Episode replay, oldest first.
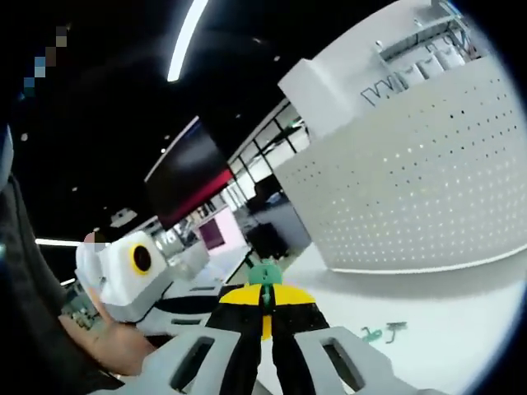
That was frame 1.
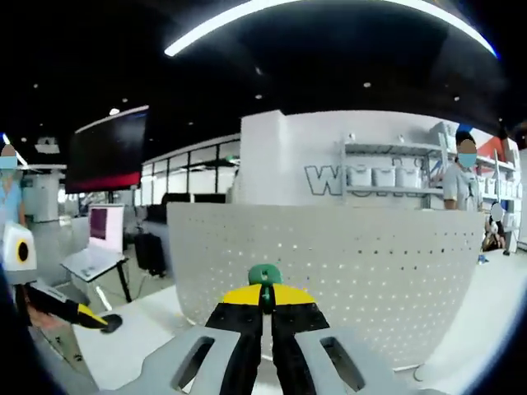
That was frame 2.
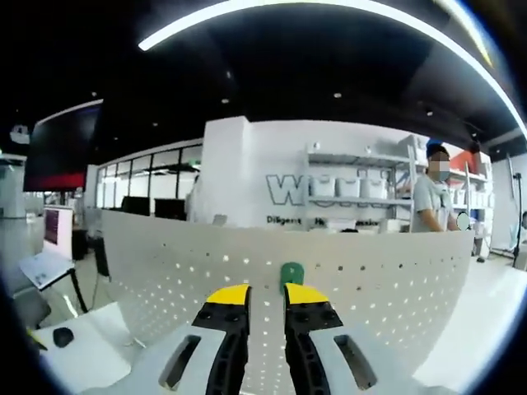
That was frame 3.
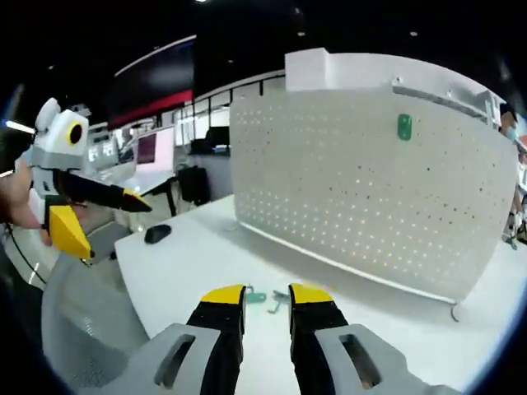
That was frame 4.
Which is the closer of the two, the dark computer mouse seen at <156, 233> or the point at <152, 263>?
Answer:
point at <152, 263>
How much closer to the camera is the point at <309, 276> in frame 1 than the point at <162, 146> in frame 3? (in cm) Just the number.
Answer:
317.5
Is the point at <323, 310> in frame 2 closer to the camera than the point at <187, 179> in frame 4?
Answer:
yes
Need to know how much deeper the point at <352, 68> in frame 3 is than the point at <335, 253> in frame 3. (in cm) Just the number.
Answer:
118.7
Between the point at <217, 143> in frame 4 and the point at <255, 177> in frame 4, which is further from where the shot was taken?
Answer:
point at <217, 143> in frame 4
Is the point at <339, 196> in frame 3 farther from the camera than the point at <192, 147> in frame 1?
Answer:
yes
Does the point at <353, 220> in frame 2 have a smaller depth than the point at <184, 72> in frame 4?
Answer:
yes
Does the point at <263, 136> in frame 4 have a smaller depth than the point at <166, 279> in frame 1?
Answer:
no
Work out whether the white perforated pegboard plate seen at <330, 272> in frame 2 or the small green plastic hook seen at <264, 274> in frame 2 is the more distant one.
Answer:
white perforated pegboard plate
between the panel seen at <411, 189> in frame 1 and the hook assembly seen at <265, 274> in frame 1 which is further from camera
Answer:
panel
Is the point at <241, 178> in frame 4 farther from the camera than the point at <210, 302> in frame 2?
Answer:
yes
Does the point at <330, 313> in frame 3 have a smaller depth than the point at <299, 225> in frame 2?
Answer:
yes
